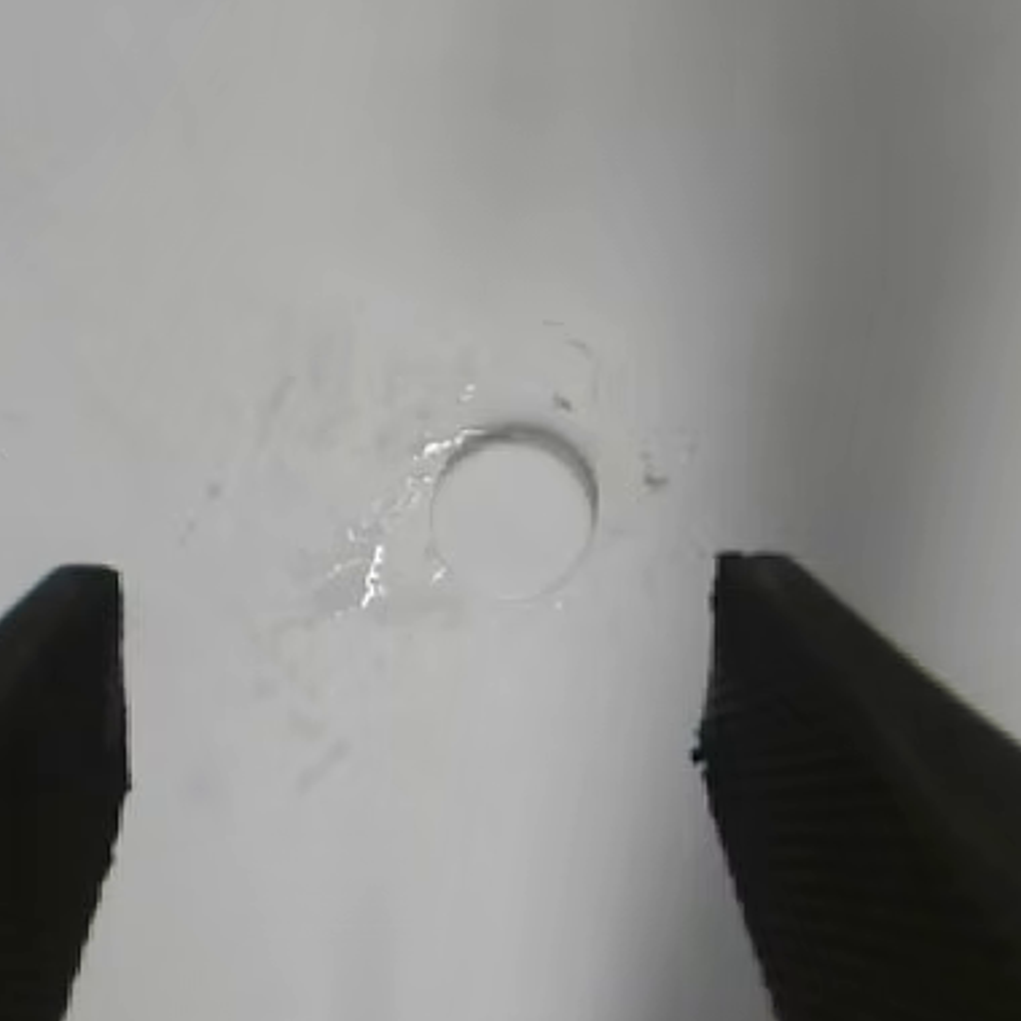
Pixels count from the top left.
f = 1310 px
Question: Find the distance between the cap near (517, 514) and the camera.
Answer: 0.318m

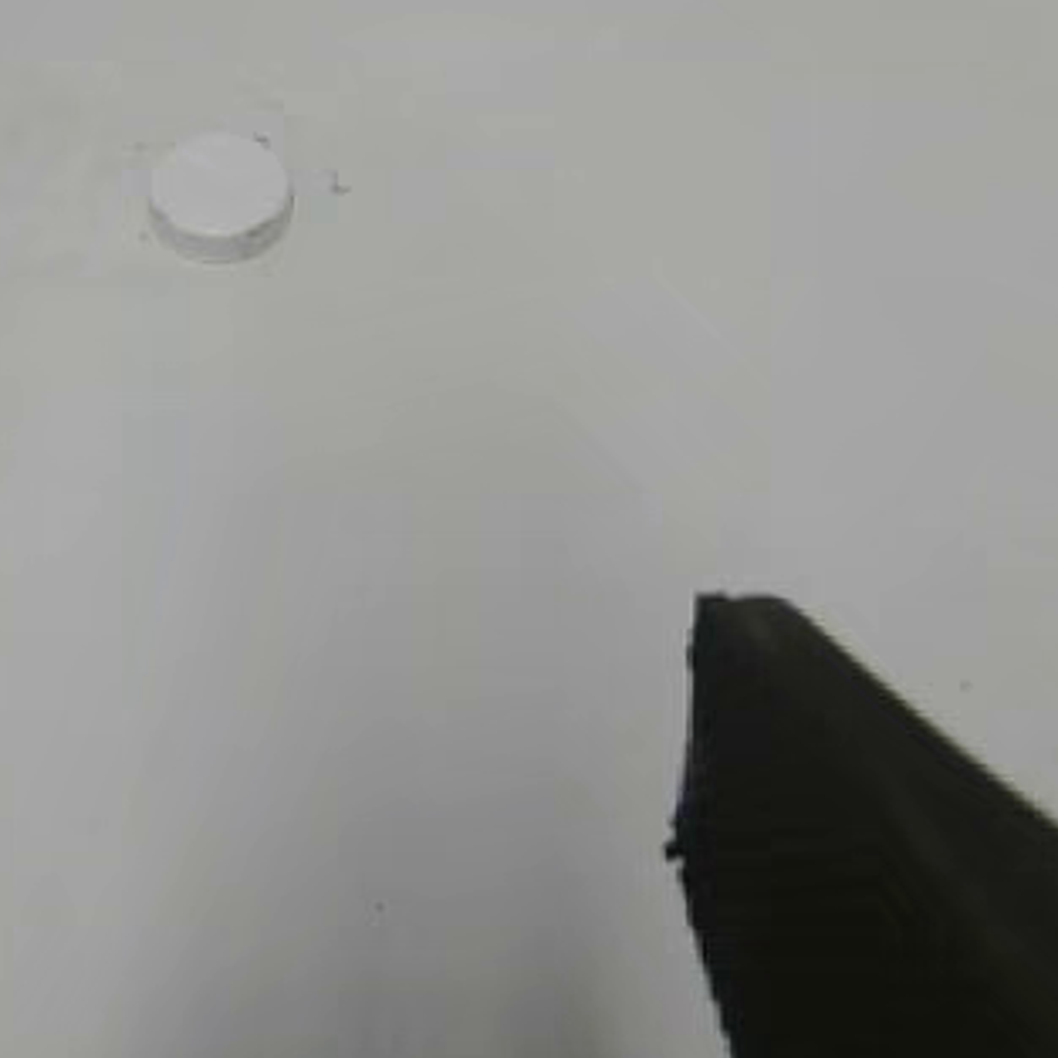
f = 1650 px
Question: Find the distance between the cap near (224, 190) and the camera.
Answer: 0.461m

